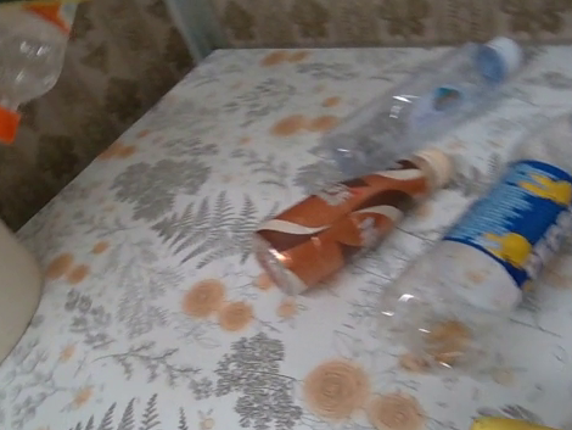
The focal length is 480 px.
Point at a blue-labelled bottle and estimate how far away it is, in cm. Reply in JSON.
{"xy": [441, 311], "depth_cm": 27.0}
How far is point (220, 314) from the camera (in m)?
0.394
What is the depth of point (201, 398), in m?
0.348
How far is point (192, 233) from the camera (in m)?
0.480
